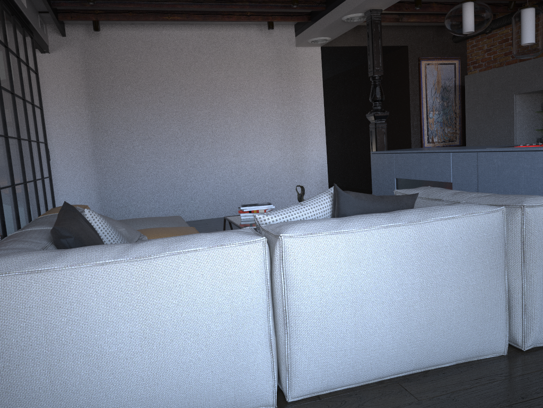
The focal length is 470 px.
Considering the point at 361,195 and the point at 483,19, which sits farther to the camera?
the point at 483,19

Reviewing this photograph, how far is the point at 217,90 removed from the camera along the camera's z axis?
6723 millimetres

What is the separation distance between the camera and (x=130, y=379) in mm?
1548

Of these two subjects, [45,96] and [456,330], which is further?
[45,96]

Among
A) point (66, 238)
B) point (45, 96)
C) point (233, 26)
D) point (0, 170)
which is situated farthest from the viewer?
point (233, 26)

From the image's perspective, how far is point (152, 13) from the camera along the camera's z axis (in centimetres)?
576

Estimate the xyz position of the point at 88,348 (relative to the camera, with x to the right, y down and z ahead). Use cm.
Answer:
(-59, 45, 151)

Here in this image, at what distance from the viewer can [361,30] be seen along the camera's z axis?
23.8ft

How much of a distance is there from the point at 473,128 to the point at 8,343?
6768 millimetres

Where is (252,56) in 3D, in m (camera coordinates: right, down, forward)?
(-0.28, -2.18, 6.82)

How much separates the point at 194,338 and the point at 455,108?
735 cm

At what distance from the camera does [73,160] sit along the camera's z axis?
20.6ft

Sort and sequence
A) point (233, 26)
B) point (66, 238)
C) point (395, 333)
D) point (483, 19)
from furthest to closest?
point (233, 26), point (483, 19), point (66, 238), point (395, 333)

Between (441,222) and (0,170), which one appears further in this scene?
(0,170)

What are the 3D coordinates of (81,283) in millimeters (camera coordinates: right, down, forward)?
(-615, 247, 1521)

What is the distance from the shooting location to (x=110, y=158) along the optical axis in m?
6.41

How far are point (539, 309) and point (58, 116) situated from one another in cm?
595

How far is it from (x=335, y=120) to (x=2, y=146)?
25.8ft

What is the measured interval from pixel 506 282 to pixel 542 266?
17 centimetres

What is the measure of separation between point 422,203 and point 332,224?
100 centimetres

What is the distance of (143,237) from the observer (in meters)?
3.01

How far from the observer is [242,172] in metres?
6.95

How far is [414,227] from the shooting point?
1868mm
